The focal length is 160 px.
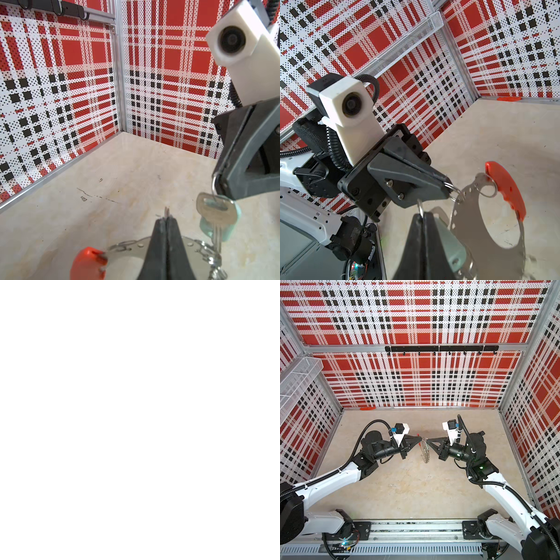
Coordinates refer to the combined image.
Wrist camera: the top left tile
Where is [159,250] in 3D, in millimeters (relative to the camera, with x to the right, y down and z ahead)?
(9, 45, 68)

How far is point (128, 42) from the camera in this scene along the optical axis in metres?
0.68

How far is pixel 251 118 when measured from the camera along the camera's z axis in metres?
0.11

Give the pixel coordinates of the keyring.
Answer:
[132,244]

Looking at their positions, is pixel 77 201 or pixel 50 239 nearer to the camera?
pixel 50 239

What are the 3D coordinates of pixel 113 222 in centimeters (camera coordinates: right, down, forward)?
(-6.3, 19.6, 41.8)

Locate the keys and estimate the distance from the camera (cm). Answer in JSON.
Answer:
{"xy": [216, 213], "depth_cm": 9.4}

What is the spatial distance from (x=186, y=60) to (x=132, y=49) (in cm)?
24.4

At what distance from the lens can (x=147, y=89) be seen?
0.73 metres

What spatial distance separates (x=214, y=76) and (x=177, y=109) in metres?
0.20

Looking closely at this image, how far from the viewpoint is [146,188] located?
0.51 m

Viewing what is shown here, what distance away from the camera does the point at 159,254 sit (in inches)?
2.60

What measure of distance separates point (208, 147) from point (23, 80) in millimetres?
681

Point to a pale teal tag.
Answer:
(226, 229)

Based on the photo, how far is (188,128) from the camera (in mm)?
692

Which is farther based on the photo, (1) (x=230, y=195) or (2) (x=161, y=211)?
(2) (x=161, y=211)

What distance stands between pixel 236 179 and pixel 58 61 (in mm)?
612

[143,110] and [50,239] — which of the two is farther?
[143,110]

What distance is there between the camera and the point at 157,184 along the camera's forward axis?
0.52 meters

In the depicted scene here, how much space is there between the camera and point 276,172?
11.1 cm
